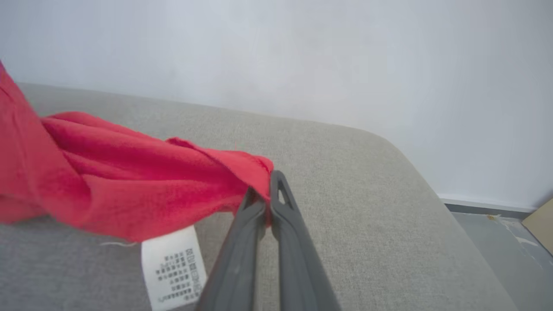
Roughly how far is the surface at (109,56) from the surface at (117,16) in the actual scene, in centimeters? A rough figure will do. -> about 9 centimeters
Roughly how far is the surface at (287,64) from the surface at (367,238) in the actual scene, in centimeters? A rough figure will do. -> about 40 centimeters
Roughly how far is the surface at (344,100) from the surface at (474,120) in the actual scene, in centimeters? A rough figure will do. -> about 34 centimeters
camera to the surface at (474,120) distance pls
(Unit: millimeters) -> about 521 millimeters
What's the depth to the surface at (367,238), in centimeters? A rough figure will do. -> about 23 centimeters
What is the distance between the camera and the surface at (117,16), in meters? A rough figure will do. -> about 0.41 meters
